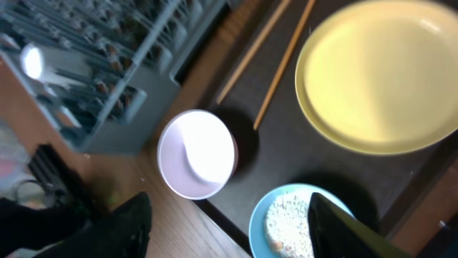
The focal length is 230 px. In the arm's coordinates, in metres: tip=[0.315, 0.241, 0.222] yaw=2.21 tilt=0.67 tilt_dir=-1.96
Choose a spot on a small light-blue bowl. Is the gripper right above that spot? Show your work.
Small light-blue bowl: at (304, 189)
Going straight down, the gripper lands at: (294, 176)
Gap right in the image ≈ 0.013 m
Gap up in the image ≈ -0.014 m
Image right, in the arm's axes = (cos(yaw), sin(yaw)) = (cos(2.21), sin(2.21)) = (-0.597, 0.803)
Image up, in the arm's axes = (-sin(yaw), cos(yaw)) = (-0.803, -0.597)
Move = gap right * image right + gap up * image up = 0.013 * (-0.597, 0.803) + (-0.014) * (-0.803, -0.597) = (0.003, 0.019) m
Target = tip + move = (0.315, 0.241) + (0.003, 0.019) = (0.318, 0.260) m
Distance to move = sqrt(0.003^2 + 0.019^2) = 0.019 m
Lined up (within 0.02 m)? 0.019 < 0.02, so yes
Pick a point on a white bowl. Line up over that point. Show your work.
White bowl: at (197, 153)
Going straight down, the gripper lands at: (294, 176)
Gap right in the image ≈ -0.145 m
Gap up in the image ≈ 0.031 m
Image right, in the arm's axes = (cos(yaw), sin(yaw)) = (cos(2.21), sin(2.21)) = (-0.597, 0.803)
Image up, in the arm's axes = (-sin(yaw), cos(yaw)) = (-0.803, -0.597)
Move = gap right * image right + gap up * image up = -0.145 * (-0.597, 0.803) + 0.031 * (-0.803, -0.597) = (0.062, -0.135) m
Target = tip + move = (0.315, 0.241) + (0.062, -0.135) = (0.377, 0.106) m
Distance to move = sqrt(0.062^2 + (-0.135)^2) = 0.149 m
Lined up before moving (within 0.02 m)? 0.149 >= 0.02, so no
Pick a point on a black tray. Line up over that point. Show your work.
Black tray: at (381, 185)
Going straight down, the gripper lands at: (294, 176)
Gap right in the image ≈ 0.098 m
Gap up in the image ≈ -0.008 m
Image right, in the arm's axes = (cos(yaw), sin(yaw)) = (cos(2.21), sin(2.21)) = (-0.597, 0.803)
Image up, in the arm's axes = (-sin(yaw), cos(yaw)) = (-0.803, -0.597)
Move = gap right * image right + gap up * image up = 0.098 * (-0.597, 0.803) + (-0.008) * (-0.803, -0.597) = (-0.052, 0.083) m
Target = tip + move = (0.315, 0.241) + (-0.052, 0.083) = (0.263, 0.324) m
Distance to move = sqrt((-0.052)^2 + 0.083^2) = 0.098 m
Lined up before moving (within 0.02 m)? 0.098 >= 0.02, so no
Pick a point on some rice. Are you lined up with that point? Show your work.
Rice: at (287, 231)
Going straight down, the gripper lands at: (294, 176)
Gap right in the image ≈ -0.009 m
Gap up in the image ≈ -0.067 m
Image right, in the arm's axes = (cos(yaw), sin(yaw)) = (cos(2.21), sin(2.21)) = (-0.597, 0.803)
Image up, in the arm's axes = (-sin(yaw), cos(yaw)) = (-0.803, -0.597)
Move = gap right * image right + gap up * image up = -0.009 * (-0.597, 0.803) + (-0.067) * (-0.803, -0.597) = (0.059, 0.033) m
Target = tip + move = (0.315, 0.241) + (0.059, 0.033) = (0.374, 0.274) m
Distance to move = sqrt(0.059^2 + 0.033^2) = 0.068 m
Lined up (within 0.02 m)? 0.068 >= 0.02, so no
